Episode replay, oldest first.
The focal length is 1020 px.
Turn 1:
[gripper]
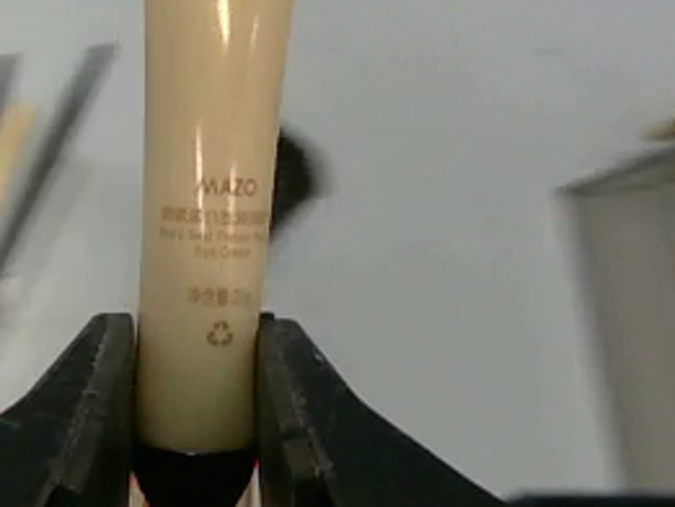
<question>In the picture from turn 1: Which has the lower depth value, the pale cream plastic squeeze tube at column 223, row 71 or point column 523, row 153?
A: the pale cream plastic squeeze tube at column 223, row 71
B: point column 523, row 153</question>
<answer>A: the pale cream plastic squeeze tube at column 223, row 71</answer>
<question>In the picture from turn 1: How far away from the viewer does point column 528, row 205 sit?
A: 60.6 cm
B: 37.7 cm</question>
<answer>B: 37.7 cm</answer>
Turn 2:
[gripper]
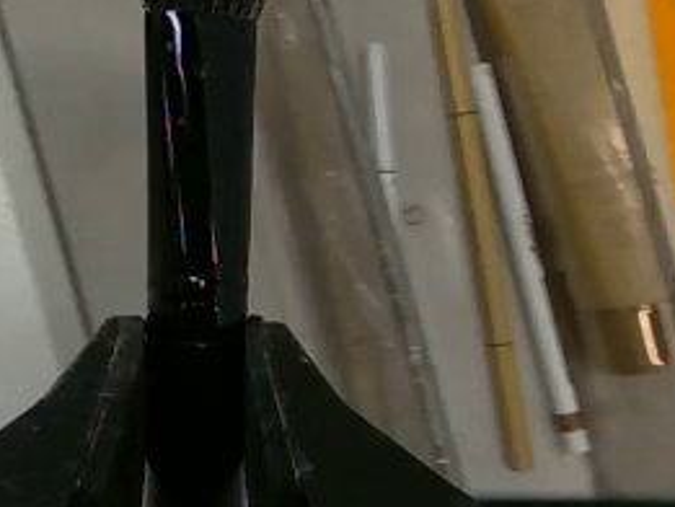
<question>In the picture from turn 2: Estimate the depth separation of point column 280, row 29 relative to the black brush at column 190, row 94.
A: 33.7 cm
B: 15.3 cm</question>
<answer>B: 15.3 cm</answer>
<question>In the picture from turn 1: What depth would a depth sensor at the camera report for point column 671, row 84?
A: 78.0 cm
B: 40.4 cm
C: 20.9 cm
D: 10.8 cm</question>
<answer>B: 40.4 cm</answer>
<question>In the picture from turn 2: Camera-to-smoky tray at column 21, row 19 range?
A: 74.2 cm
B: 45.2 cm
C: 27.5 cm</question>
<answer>C: 27.5 cm</answer>
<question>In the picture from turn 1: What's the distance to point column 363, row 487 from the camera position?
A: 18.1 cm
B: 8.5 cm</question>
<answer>B: 8.5 cm</answer>
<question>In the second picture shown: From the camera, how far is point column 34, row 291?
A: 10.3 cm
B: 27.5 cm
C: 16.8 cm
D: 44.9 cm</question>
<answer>B: 27.5 cm</answer>
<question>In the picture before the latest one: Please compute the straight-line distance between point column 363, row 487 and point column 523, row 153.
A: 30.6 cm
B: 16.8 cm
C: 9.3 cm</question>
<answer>A: 30.6 cm</answer>
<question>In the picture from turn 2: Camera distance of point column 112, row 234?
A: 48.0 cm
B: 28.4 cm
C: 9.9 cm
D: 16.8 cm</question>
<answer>B: 28.4 cm</answer>
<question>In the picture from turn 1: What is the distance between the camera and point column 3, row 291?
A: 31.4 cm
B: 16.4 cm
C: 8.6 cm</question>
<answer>A: 31.4 cm</answer>
